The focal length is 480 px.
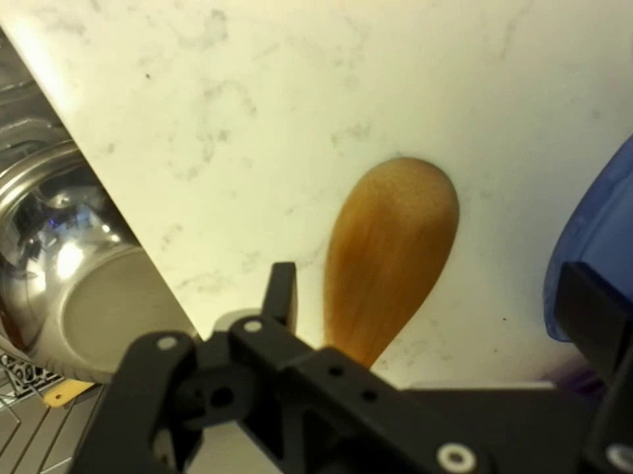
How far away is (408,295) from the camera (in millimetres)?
231

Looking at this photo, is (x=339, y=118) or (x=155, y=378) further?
(x=339, y=118)

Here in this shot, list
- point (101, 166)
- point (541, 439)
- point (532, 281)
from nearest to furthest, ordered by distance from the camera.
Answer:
point (541, 439) → point (101, 166) → point (532, 281)

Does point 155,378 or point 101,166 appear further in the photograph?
point 101,166

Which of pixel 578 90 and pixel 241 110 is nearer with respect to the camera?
pixel 241 110

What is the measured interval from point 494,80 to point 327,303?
5.15 inches

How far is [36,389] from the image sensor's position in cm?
63.6

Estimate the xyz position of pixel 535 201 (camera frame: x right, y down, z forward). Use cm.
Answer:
(11.2, -1.8, 24.1)

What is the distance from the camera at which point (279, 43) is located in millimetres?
200

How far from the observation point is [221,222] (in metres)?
0.217

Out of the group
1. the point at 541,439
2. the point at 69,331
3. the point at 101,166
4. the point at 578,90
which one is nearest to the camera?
the point at 541,439

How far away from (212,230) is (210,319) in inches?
1.72

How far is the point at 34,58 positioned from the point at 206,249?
0.098 meters

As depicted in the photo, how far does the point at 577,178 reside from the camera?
0.792 ft

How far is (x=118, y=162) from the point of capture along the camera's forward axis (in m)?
0.202

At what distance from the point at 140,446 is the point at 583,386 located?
264mm

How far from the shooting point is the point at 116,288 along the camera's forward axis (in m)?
0.445

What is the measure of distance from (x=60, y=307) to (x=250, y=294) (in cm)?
28.0

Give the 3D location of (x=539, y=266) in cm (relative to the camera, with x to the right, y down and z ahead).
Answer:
(11.9, 1.6, 25.3)

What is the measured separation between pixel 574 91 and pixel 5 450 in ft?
2.295

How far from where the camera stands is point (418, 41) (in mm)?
209

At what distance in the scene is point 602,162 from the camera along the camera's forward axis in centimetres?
24.1

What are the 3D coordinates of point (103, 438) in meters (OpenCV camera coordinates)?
(-0.036, 0.034, 0.084)
